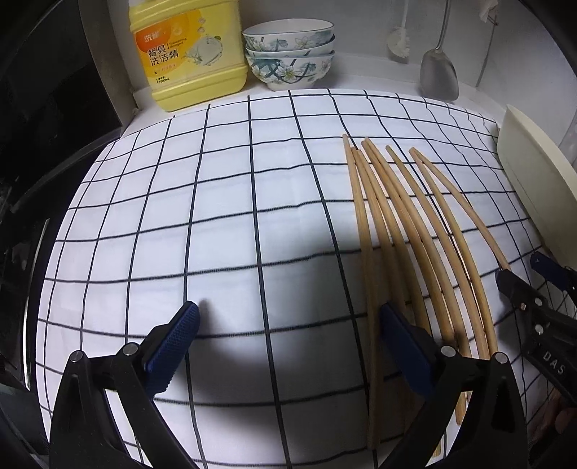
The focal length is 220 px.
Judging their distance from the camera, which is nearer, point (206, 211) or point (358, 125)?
point (206, 211)

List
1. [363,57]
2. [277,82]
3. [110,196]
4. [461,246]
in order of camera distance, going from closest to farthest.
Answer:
[461,246], [110,196], [277,82], [363,57]

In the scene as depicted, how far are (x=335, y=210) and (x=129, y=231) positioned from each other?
15.8cm

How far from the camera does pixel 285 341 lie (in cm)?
10.6

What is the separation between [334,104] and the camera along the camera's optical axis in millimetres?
209

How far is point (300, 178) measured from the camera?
0.161 metres

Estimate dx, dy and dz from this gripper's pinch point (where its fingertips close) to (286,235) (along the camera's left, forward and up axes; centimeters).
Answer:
(0.1, 0.7, 3.8)

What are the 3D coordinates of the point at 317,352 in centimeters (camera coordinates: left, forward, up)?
(-1.5, 10.2, -5.7)

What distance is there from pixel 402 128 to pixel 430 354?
22.9 centimetres

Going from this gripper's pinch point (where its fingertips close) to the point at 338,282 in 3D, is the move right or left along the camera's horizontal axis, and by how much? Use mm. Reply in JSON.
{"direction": "right", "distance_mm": 28}

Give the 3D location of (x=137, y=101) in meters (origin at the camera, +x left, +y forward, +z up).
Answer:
(0.262, 0.258, 0.241)

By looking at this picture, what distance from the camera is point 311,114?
0.204 metres

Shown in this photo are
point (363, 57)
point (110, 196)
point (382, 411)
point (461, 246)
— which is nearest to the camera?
point (382, 411)

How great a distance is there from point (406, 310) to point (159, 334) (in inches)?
4.98

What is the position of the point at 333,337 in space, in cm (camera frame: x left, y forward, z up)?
(-2.4, 10.6, -5.0)

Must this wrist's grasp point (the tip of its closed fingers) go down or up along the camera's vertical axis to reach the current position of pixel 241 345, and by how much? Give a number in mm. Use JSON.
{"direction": "down", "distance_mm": 20}

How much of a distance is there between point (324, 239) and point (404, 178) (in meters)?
0.095

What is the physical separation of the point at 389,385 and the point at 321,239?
9.5cm

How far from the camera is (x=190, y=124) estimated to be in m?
0.200

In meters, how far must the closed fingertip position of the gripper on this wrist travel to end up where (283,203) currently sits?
0.063

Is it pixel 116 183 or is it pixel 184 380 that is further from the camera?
pixel 116 183

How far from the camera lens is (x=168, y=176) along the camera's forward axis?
169 mm

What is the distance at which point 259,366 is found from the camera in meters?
0.099

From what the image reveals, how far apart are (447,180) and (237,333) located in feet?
0.697

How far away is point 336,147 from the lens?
0.179 meters

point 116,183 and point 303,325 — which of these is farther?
point 116,183

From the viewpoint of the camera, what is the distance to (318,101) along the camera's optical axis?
0.689ft
